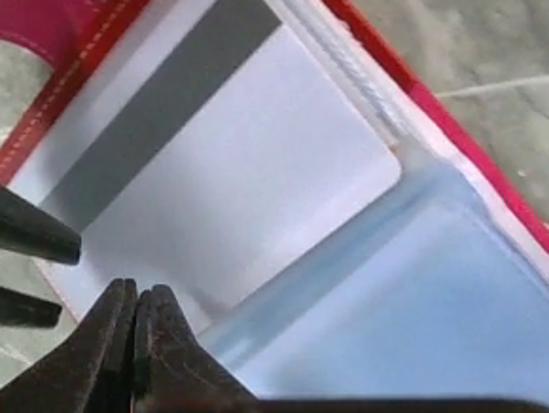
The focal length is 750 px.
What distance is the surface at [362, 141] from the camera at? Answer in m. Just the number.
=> 0.143
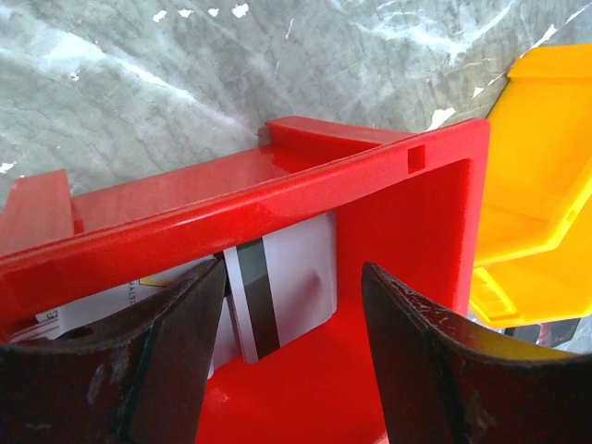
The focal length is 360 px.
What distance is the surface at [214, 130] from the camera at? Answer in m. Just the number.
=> 0.145
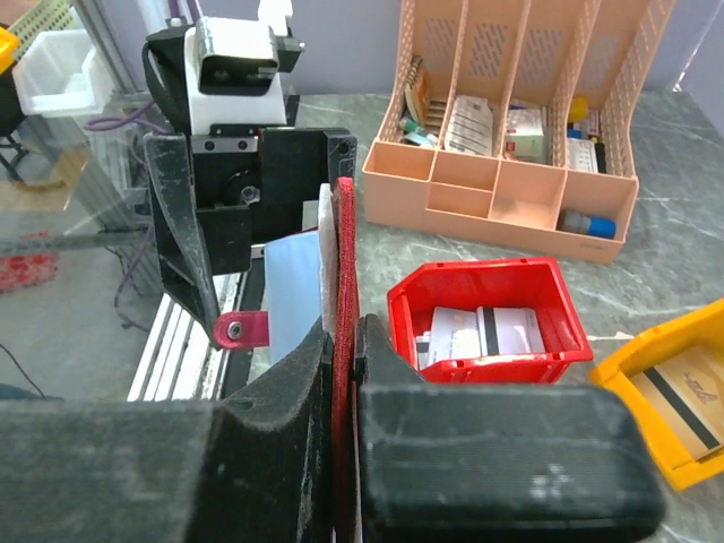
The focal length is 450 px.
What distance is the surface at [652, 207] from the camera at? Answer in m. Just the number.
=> 0.622
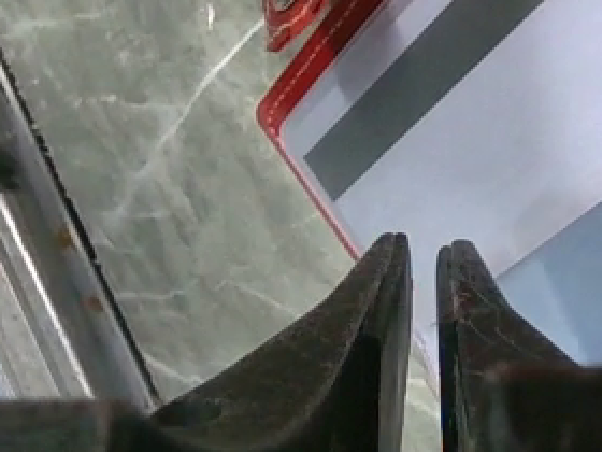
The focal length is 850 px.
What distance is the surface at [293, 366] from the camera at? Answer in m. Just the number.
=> 0.092
